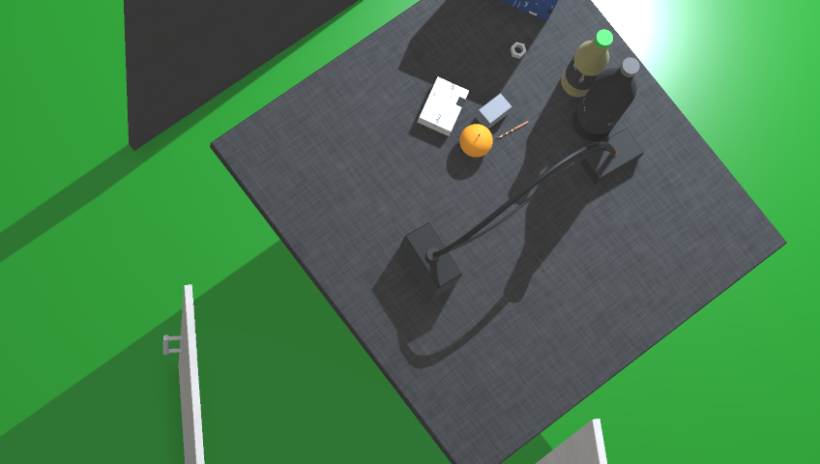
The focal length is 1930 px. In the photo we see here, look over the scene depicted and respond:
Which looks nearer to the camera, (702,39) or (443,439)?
(443,439)

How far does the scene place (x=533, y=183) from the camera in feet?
10.81

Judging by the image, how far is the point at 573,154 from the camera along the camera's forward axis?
10.899 ft

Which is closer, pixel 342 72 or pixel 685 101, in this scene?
pixel 342 72

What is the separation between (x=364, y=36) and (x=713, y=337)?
100.3 centimetres

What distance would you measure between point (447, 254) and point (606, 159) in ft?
1.19

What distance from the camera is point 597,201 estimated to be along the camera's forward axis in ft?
11.61

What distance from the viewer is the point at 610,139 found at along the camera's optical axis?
11.586ft

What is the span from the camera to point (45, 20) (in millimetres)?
4144

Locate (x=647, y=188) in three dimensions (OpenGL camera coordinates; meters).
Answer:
(0.438, 0.079, -3.558)

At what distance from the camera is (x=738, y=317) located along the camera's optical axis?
4.17 metres

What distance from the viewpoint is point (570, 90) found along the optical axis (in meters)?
3.57

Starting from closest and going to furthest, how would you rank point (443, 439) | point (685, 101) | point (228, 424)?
point (443, 439), point (228, 424), point (685, 101)

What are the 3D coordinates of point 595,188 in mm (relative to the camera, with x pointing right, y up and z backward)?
(341, 79, -3545)

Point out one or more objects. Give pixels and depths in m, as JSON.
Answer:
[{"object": "block", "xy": [493, 111], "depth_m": 3.516}, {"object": "bottle", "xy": [606, 101], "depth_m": 3.383}]

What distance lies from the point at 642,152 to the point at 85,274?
1223mm

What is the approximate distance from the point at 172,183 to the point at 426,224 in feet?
2.85

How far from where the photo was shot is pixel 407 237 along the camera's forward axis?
3395 mm
